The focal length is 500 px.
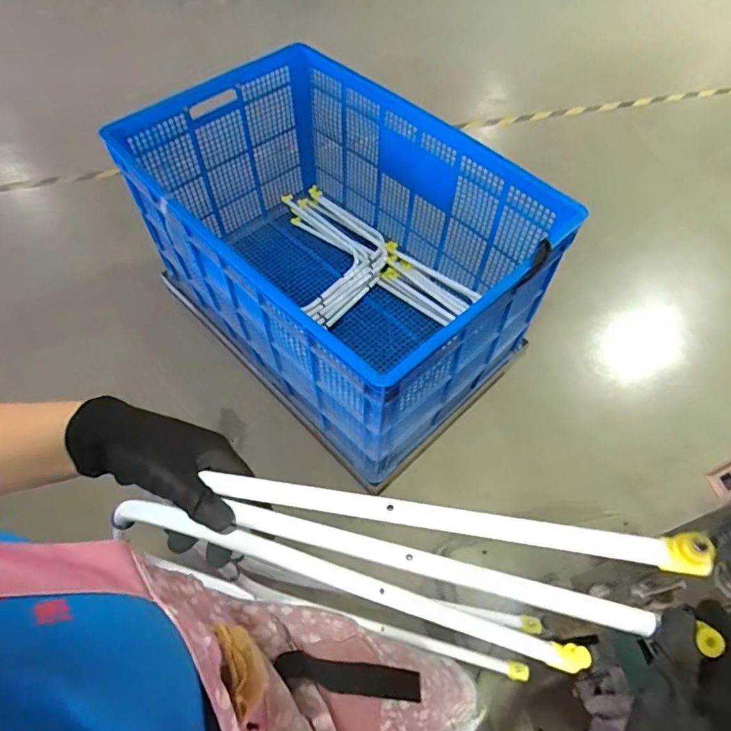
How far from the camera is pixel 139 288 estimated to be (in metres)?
1.99

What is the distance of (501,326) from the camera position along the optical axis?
1.24 metres

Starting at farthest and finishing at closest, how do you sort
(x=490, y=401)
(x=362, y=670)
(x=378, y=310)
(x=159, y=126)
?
(x=490, y=401) > (x=378, y=310) > (x=159, y=126) > (x=362, y=670)

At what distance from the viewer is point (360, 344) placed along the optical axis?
1.64 meters

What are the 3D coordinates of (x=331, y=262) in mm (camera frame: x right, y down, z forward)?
(-122, -371, 1800)

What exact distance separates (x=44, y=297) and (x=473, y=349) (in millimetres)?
1761

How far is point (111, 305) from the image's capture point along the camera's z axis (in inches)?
79.27

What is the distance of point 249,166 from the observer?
1713 millimetres

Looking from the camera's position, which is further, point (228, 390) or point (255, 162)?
point (228, 390)

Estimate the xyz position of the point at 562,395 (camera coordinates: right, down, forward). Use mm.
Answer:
(717, 110, 1808)

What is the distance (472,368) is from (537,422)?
67.0cm

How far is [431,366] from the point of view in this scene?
1.02 meters

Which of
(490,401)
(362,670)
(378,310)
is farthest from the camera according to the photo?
(490,401)

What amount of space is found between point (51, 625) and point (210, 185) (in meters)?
1.63

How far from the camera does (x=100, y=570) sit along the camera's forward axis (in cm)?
23.0

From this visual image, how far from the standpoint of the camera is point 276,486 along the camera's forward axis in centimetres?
37.4

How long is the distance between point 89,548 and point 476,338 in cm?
99.2

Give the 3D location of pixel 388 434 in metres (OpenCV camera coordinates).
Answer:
(0.052, 0.159, 1.138)

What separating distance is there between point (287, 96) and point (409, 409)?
114.5 cm

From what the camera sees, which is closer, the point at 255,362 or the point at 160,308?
the point at 255,362

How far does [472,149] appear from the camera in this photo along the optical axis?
1.31 metres

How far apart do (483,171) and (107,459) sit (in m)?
1.25

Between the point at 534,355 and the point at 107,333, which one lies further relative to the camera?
the point at 107,333
